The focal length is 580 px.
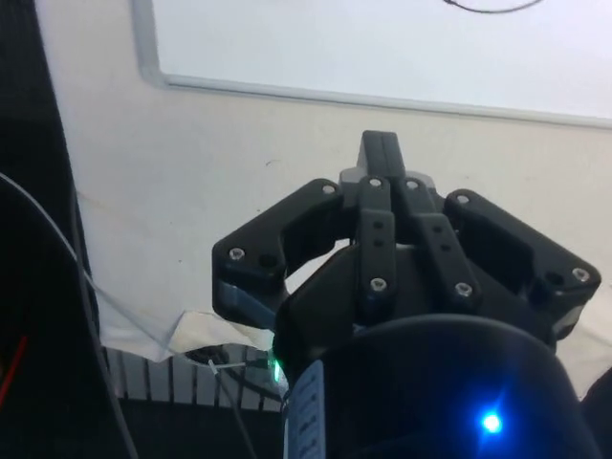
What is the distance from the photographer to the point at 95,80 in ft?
1.953

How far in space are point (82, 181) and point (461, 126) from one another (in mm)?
438

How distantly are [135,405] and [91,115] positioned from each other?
0.606m

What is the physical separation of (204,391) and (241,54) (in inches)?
25.93

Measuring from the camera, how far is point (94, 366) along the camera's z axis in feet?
3.353

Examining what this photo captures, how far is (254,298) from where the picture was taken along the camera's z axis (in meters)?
0.164

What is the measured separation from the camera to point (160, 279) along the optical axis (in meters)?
0.814

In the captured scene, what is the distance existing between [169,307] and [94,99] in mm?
348

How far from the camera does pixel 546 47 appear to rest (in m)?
0.551

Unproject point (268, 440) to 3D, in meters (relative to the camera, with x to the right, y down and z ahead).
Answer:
(-0.071, 0.361, 1.052)

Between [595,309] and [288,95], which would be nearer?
[288,95]

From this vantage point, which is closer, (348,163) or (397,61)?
(397,61)

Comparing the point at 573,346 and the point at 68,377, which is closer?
the point at 573,346

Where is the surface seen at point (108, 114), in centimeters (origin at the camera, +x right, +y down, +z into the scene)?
(-21.2, -13.4, 62.4)

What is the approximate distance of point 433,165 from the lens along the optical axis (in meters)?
0.661

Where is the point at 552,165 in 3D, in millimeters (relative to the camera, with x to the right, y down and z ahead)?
(274, -83, 656)

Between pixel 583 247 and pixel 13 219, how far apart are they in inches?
42.51

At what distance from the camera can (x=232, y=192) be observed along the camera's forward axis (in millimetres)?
699

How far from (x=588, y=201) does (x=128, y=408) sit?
81.4cm

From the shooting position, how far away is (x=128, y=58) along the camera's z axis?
576 millimetres

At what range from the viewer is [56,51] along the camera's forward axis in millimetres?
574

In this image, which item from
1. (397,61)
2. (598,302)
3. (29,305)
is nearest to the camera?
(397,61)

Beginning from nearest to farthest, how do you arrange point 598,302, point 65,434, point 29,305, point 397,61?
point 397,61 → point 598,302 → point 65,434 → point 29,305
